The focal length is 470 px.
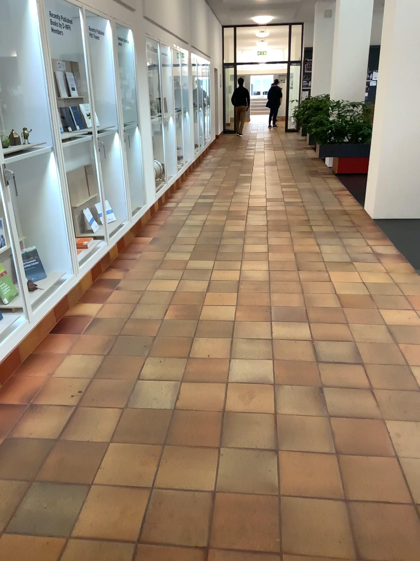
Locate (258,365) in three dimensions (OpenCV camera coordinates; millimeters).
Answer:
(282, 527, 2686)

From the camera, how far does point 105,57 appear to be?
449cm

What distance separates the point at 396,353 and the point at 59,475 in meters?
1.97

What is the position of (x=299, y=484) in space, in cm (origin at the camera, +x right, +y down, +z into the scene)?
(36, 84, 186)

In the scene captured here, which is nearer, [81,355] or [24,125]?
[81,355]

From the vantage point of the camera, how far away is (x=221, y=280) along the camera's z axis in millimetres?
3916

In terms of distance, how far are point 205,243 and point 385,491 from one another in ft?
10.8

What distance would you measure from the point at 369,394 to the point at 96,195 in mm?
3514

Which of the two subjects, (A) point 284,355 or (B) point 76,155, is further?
(B) point 76,155

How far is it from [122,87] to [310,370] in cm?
357

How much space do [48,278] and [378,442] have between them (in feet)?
8.10

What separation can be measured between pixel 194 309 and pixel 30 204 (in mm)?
1325

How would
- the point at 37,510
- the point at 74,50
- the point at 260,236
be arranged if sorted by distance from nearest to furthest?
the point at 37,510 → the point at 74,50 → the point at 260,236

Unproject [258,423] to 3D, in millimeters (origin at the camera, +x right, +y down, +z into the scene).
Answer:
(233, 705, 2217)

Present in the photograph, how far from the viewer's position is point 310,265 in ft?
13.7

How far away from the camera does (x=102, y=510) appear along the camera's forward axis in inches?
69.6

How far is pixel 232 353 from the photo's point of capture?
2.83m

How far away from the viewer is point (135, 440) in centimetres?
213

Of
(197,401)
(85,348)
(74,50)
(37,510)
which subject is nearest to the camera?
(37,510)

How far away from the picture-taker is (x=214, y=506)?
1769 millimetres

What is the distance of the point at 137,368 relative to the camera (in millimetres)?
2697

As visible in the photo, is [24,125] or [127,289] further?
[127,289]

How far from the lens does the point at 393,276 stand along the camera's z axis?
12.9 feet
